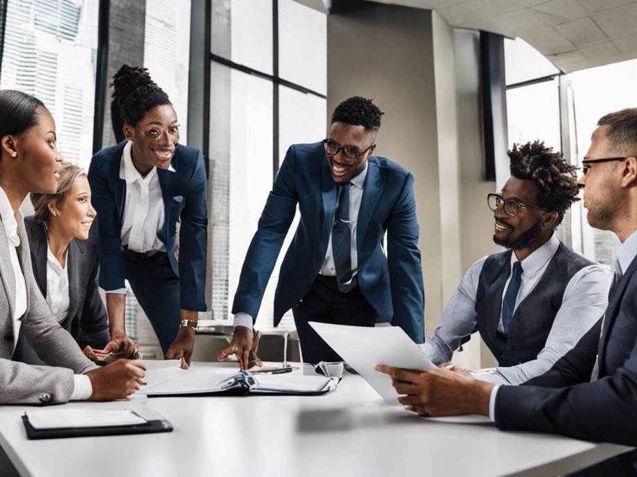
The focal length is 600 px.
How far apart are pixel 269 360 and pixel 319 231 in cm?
119

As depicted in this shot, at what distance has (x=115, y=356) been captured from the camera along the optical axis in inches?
88.3

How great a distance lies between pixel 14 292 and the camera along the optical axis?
141 cm

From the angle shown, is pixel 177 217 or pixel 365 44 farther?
pixel 365 44

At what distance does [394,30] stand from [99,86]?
3.35 metres

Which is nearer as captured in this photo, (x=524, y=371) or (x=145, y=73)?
(x=524, y=371)

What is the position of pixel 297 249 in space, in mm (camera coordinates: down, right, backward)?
(47, -93, -2646)

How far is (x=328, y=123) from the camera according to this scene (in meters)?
6.90

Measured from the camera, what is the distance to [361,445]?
0.90 meters

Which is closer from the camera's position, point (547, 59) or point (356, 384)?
point (356, 384)

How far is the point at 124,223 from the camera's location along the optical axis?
9.38ft

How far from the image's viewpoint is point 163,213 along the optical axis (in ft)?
9.40

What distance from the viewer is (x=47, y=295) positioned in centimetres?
245

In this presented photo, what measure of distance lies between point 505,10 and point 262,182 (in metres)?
2.97

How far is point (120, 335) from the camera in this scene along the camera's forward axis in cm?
254

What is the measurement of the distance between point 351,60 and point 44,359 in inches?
228

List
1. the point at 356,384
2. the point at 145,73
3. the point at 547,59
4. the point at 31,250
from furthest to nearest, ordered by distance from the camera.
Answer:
the point at 547,59 > the point at 145,73 > the point at 31,250 > the point at 356,384

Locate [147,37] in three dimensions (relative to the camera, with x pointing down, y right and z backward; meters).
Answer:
(-1.67, -1.42, -4.94)

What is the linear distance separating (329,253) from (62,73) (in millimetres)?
2912

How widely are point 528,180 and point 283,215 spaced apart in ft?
3.38

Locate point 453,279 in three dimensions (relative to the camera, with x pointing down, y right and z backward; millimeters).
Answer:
(426, 1406, -6418)

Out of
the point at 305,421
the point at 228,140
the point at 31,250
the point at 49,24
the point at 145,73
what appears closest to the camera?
the point at 305,421

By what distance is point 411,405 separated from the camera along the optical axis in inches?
46.2
